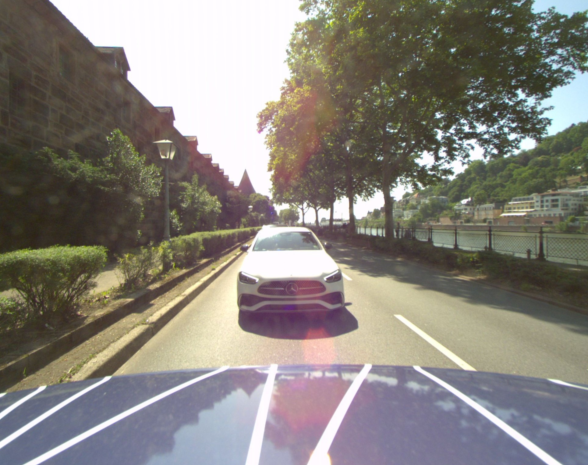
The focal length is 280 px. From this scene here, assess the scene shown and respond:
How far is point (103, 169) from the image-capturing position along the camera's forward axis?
10137 mm

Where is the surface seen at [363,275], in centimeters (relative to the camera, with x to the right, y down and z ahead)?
(220, 137, 916)

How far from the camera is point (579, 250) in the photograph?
9.85 metres

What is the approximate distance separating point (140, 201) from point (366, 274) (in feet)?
32.0

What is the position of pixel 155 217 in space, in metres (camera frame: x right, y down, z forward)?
(-9.19, -0.96, 17.63)

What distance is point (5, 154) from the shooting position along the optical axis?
714 centimetres

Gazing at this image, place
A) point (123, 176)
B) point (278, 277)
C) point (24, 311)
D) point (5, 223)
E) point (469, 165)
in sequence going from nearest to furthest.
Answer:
point (24, 311), point (278, 277), point (5, 223), point (123, 176), point (469, 165)

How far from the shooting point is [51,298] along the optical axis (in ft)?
9.34

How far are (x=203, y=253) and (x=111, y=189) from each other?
4.15 m

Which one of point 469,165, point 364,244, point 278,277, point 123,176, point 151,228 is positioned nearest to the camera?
point 278,277

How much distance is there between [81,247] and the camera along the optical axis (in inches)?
336

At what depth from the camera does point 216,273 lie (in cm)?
851

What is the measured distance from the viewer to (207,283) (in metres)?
7.07

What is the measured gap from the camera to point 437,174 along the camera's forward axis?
97.9ft

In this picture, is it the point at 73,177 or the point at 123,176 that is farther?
the point at 123,176

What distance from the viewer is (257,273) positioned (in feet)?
15.3

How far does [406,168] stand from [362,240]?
11973mm

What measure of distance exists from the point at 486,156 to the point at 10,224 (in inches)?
973

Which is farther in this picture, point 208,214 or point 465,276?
point 208,214

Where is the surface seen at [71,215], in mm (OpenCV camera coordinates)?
(-6957, -533, 8142)

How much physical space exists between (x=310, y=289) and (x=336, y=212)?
42.0m

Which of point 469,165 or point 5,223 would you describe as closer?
point 5,223

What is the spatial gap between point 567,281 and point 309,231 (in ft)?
145
